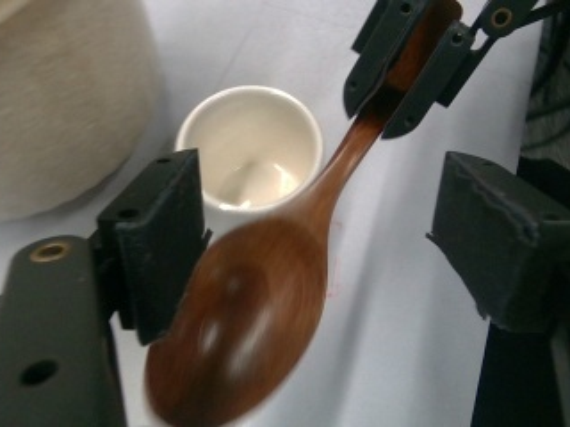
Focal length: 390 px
> depth of point (255, 315)
A. 98mm
B. 33mm
C. 57mm
A. 98mm
> Find the distance between the cup seen at (250, 152) and the camera.
A. 131mm
B. 355mm
C. 215mm
C. 215mm
> From where the camera stands, is point (428, 171) or the container seen at (24, 98) closer?
A. the container seen at (24, 98)
B. point (428, 171)
A. the container seen at (24, 98)
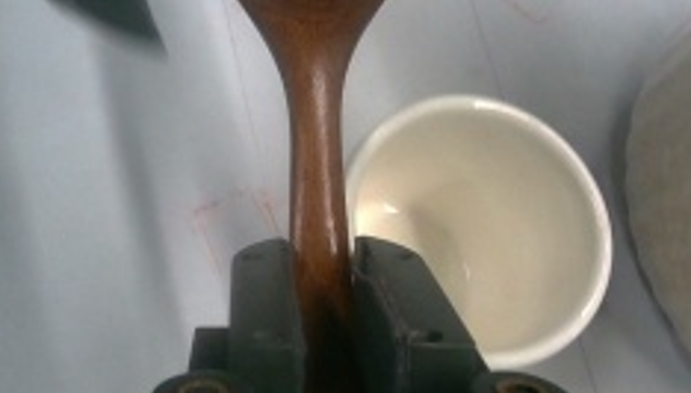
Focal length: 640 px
> depth of the cup seen at (482, 220)
A. 407mm
B. 191mm
B. 191mm
> Find the distance between point (28, 122) and the camera.
A. 365mm
B. 673mm
C. 198mm
D. 1239mm
C. 198mm
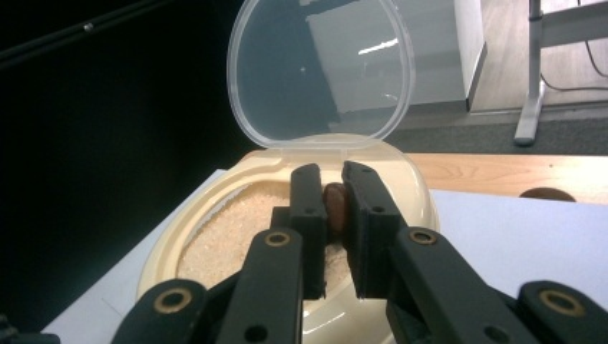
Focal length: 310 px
> depth of the grain seen at (231, 234)
A. 359mm
B. 144mm
C. 227mm
C. 227mm
> Find the distance between point (88, 218) and the camera.
A. 1656mm
B. 1035mm
B. 1035mm
